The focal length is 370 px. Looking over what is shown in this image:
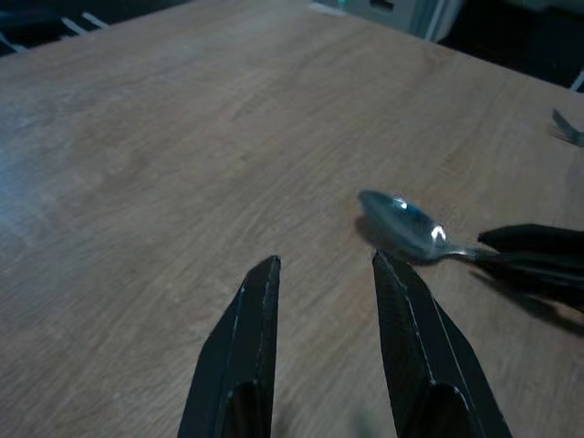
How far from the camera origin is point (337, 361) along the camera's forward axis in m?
0.188

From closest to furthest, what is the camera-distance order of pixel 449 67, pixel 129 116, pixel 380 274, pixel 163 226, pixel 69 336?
pixel 380 274 < pixel 69 336 < pixel 163 226 < pixel 129 116 < pixel 449 67

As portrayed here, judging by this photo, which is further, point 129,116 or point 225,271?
point 129,116

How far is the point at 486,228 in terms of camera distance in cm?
26.6

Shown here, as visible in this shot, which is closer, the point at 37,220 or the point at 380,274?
the point at 380,274

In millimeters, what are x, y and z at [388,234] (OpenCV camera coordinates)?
(61, 11, 248)

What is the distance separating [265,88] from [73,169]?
18.6 centimetres

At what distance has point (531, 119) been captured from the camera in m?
0.380

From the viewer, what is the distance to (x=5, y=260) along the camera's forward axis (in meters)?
0.205

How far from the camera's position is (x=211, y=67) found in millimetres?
376

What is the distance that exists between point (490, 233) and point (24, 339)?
27.5cm

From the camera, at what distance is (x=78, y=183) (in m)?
0.250

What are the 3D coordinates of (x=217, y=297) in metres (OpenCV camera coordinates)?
(-0.045, 0.044, 0.207)

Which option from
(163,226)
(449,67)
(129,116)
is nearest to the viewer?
(163,226)

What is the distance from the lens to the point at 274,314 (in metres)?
0.084

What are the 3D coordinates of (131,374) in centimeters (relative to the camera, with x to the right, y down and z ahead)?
(-7.9, 7.4, 17.6)

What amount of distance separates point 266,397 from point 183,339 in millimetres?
130

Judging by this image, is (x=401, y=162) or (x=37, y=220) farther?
(x=401, y=162)

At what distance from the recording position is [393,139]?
33.0 cm

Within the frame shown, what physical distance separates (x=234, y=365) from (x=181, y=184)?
212 millimetres

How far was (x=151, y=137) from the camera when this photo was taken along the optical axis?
29.3 cm

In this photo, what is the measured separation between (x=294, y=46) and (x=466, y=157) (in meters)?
0.235

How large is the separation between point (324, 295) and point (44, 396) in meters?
0.143
